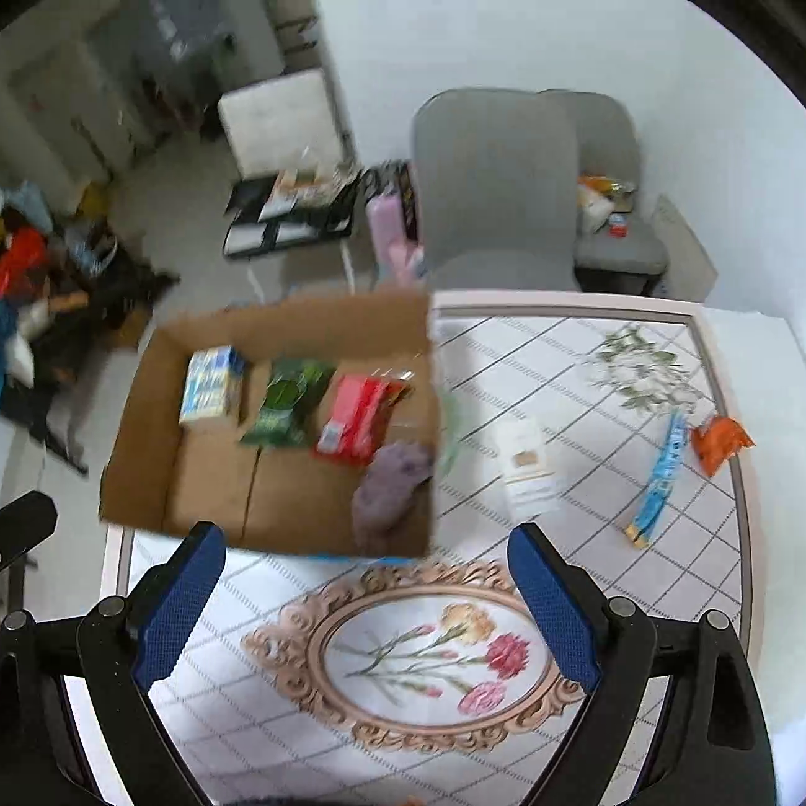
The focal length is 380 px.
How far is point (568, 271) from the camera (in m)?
0.822
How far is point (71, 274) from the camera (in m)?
1.486
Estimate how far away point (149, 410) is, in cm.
41.0
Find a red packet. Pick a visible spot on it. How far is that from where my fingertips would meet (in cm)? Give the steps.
Where the fingertips would meet: pixel (366, 526), depth: about 12.9 cm
Red packet: pixel (352, 434), depth: about 38.7 cm
Ahead = object depth - fingertip depth = 38.7 - 12.9 = 25.8 cm
Right of the fingertips: about -1.2 cm
Down from the fingertips: about -2.3 cm
Distance = sqrt(ahead^2 + right^2 + down^2) = sqrt(25.8^2 + (-1.2)^2 + (-2.3)^2) = 25.9 cm
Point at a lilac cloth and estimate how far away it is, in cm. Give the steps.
Location: (400, 465)
Opposite edges: (363, 549), (411, 442)
Size in pixels = sqrt((411 - 363)^2 + (549 - 442)^2) = 117 px
Real size: about 11.2 cm
Depth = focal length * real size / size in pixels = 380 * 11.2 / 117 = 36.4 cm
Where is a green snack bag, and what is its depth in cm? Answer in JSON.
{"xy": [297, 384], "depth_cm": 41.8}
